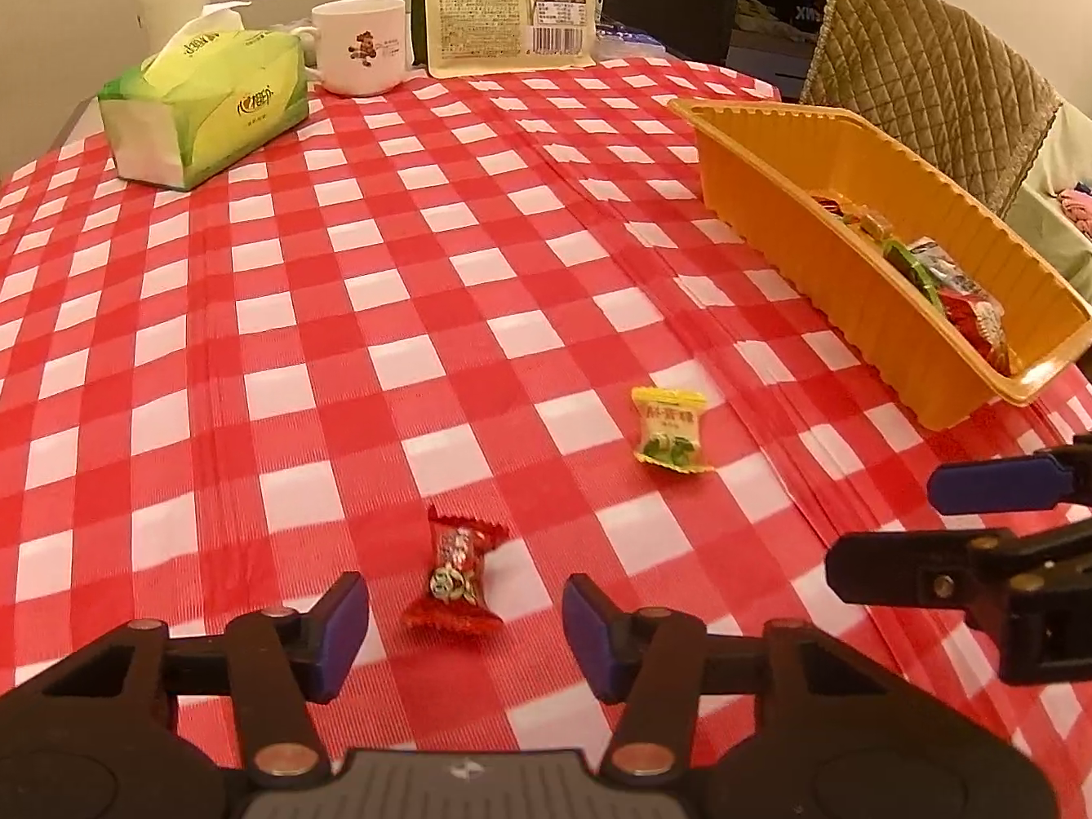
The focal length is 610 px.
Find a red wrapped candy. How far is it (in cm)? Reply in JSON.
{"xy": [455, 578], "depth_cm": 18.2}
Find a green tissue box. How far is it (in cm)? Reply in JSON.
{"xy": [205, 117], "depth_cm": 34.7}
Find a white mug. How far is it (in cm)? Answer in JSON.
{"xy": [362, 43], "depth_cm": 43.5}
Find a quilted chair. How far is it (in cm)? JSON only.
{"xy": [922, 76], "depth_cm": 60.7}
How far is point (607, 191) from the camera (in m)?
0.366
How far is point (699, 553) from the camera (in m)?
0.207
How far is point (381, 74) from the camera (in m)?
0.465
